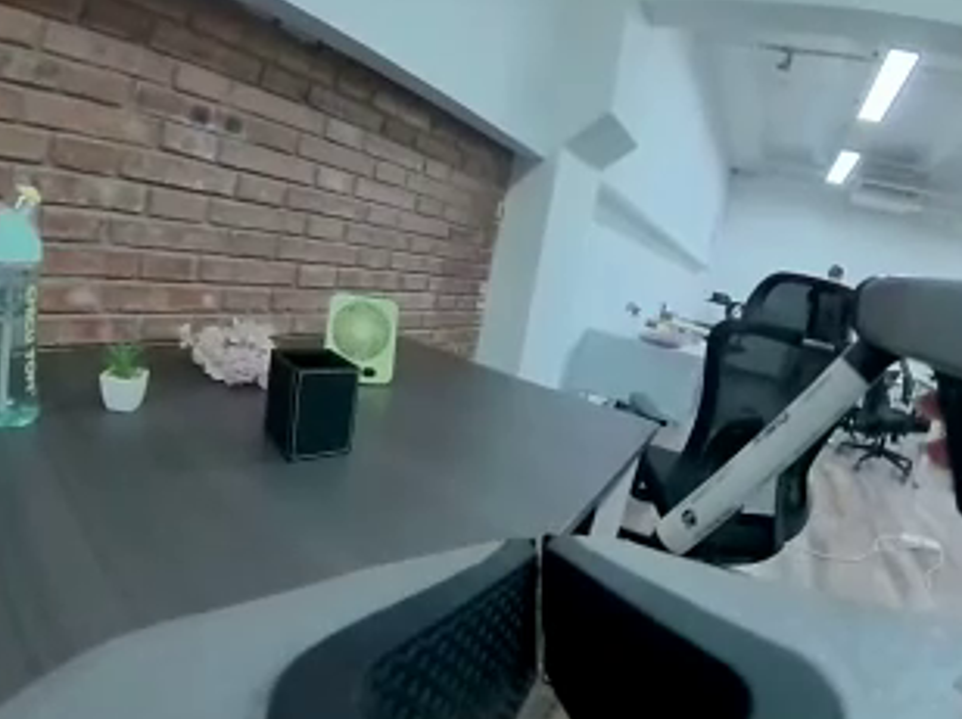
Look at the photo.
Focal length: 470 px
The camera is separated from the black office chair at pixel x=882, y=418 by 3.369 meters.
